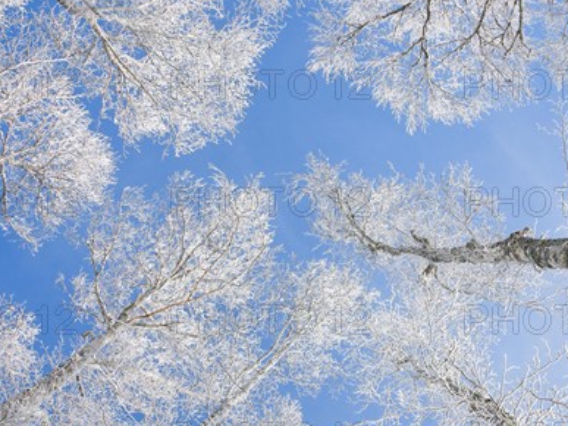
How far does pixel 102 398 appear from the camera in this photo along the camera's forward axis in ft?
25.1

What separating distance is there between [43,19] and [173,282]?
379 cm

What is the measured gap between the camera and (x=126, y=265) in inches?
309

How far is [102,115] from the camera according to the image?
24.2 ft

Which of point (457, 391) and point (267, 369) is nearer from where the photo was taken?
point (457, 391)

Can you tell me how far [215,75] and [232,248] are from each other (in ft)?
8.30

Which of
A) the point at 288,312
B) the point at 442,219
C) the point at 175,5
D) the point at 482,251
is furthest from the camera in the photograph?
the point at 288,312

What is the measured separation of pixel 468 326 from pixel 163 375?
4.83 metres

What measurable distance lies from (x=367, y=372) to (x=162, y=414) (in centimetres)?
311

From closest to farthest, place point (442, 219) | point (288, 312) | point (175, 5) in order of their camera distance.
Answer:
point (175, 5) < point (442, 219) < point (288, 312)

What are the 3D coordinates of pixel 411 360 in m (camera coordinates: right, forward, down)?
(1.71, 6.77, 1.98)

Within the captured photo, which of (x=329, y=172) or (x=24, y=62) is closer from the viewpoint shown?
(x=24, y=62)

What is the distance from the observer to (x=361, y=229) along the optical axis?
856 centimetres

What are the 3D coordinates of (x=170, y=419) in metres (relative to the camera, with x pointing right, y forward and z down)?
(-1.67, 7.67, 3.07)

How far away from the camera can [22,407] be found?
5.91m

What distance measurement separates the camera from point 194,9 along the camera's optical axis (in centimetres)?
681

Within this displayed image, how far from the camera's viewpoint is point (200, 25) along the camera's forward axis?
687 centimetres

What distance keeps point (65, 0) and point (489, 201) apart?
575 centimetres

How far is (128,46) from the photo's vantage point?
6938 millimetres

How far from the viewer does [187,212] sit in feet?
24.7

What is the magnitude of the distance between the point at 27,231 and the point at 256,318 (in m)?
3.99

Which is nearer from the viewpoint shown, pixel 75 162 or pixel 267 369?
pixel 75 162

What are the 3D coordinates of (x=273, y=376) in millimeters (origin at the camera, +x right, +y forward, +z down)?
(-187, 9632, 3081)
